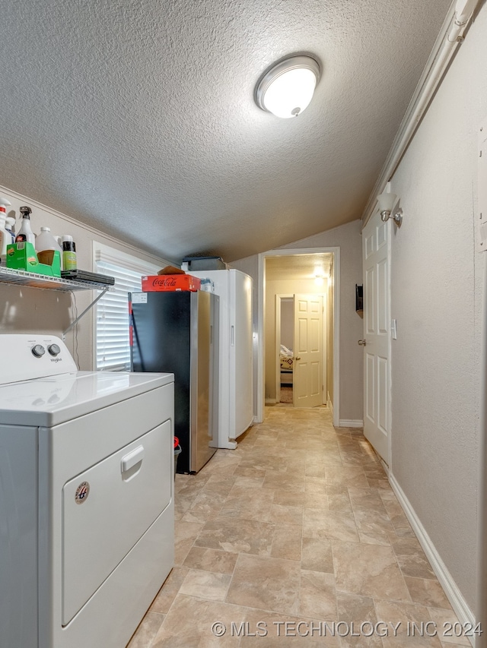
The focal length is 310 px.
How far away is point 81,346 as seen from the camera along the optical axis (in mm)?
2004

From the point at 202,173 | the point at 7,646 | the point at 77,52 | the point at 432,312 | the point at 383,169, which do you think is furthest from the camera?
the point at 383,169

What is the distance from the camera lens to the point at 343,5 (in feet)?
3.60

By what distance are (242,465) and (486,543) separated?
6.17 feet

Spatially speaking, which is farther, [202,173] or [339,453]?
[339,453]

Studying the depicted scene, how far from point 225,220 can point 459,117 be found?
1.76m

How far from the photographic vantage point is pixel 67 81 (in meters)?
1.08

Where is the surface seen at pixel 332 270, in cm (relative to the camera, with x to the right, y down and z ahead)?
(123, -74, 430)

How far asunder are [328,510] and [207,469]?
102cm

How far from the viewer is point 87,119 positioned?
1.27 meters

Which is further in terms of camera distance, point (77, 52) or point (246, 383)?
point (246, 383)

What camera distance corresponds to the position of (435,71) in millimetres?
1392

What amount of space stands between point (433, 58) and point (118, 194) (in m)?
1.70

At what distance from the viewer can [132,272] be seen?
2.67 meters

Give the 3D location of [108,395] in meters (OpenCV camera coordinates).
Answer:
(-0.42, 0.22, 0.98)

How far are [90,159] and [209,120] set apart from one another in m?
0.60

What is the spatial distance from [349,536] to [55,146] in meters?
2.41

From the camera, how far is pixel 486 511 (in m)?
1.02

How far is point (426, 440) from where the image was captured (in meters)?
1.62

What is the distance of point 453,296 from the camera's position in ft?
4.34

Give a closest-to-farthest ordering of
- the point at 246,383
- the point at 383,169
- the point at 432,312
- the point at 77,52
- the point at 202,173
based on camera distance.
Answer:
the point at 77,52 → the point at 432,312 → the point at 202,173 → the point at 383,169 → the point at 246,383

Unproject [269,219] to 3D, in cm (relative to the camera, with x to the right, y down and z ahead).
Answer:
(25, -99, 294)

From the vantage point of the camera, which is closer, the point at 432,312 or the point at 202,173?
the point at 432,312
